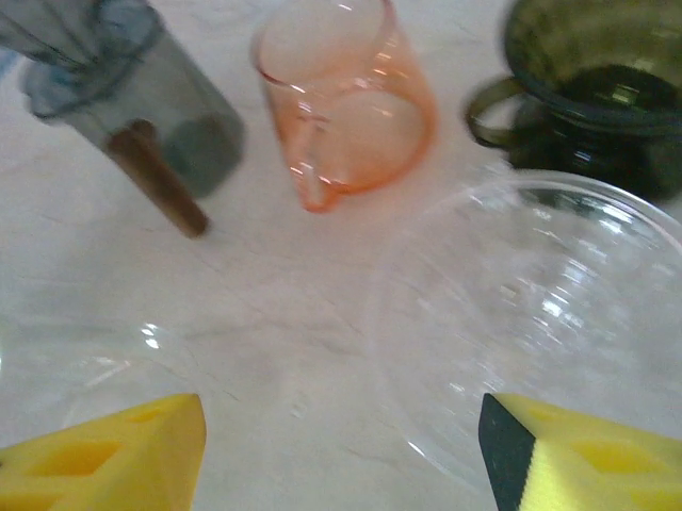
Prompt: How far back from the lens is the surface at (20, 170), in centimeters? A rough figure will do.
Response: 39 centimeters

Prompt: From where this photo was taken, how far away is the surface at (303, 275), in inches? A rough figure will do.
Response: 10 inches

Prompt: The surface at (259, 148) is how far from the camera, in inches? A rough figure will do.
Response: 12 inches

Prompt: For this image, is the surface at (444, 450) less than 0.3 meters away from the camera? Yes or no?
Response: yes

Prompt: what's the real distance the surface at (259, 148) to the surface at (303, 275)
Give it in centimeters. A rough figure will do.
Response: 11 centimeters

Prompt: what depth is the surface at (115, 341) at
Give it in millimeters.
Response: 275 millimeters

